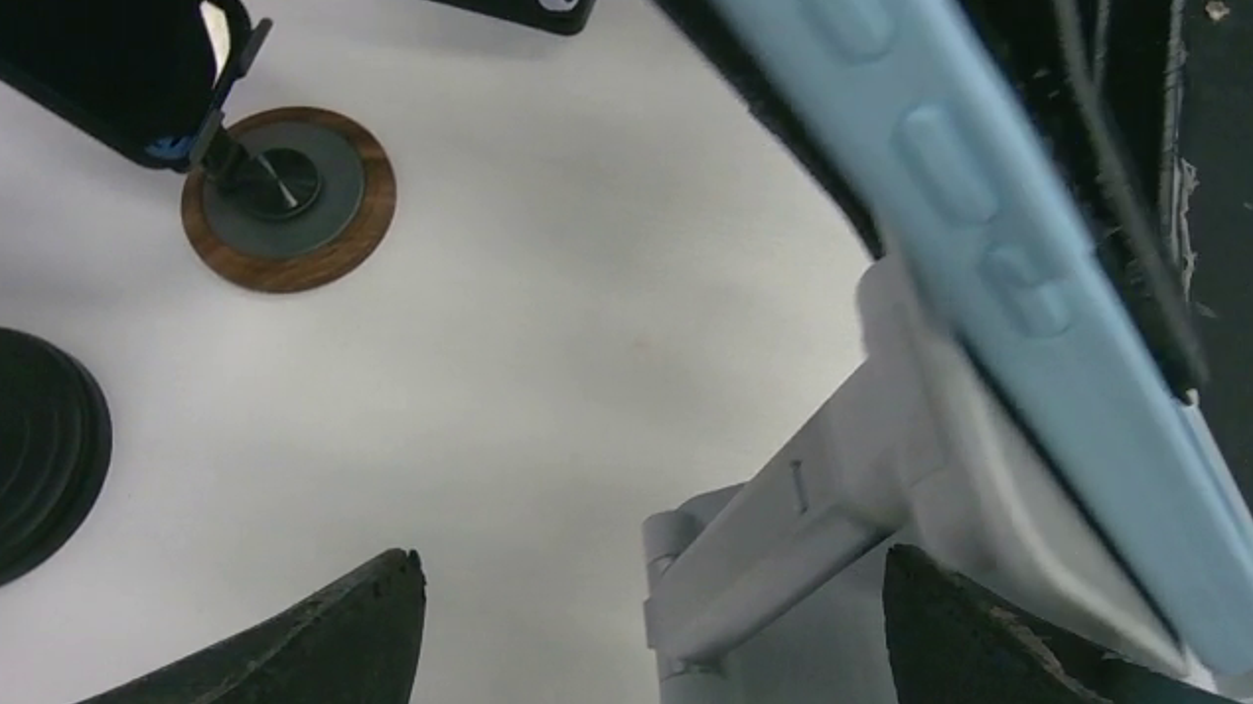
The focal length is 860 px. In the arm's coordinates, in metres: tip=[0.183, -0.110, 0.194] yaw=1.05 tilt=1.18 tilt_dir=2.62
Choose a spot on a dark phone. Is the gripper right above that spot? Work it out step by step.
Dark phone: pixel (99, 50)
Spot straight below the gripper: (652, 575)
Gap right in the picture ≈ -0.182 m
Gap up in the picture ≈ 0.187 m
Picture right, in the arm's axes = (cos(yaw), sin(yaw)) = (cos(1.05), sin(1.05)) = (0.498, 0.867)
Picture up, in the arm's axes = (-sin(yaw), cos(yaw)) = (-0.867, 0.498)
Move = gap right × picture right + gap up × picture up = -0.182 × (0.498, 0.867) + 0.187 × (-0.867, 0.498) = (-0.253, -0.065) m
Target = tip + move = (0.183, -0.110) + (-0.253, -0.065) = (-0.070, -0.175) m
Length of the move = √((-0.253)² + (-0.065)²) = 0.261 m
Lined up (within 0.02 m)? 0.261 ≥ 0.02, so no
